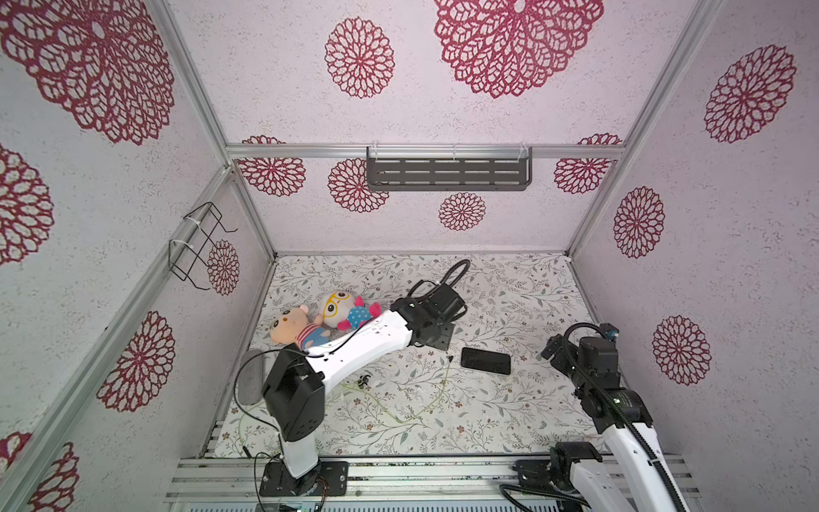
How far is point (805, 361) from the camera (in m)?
0.545
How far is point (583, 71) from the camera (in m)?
0.807
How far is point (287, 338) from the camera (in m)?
0.929
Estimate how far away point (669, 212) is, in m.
0.826
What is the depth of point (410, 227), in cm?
119.9
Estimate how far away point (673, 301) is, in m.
0.810
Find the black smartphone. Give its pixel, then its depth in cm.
(469, 356), 96.6 cm
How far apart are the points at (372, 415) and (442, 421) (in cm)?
18.8
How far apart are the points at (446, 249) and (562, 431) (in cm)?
73.1
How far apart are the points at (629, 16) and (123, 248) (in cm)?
119.8
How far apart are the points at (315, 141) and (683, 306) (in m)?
1.075
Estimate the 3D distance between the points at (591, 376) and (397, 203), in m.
0.795
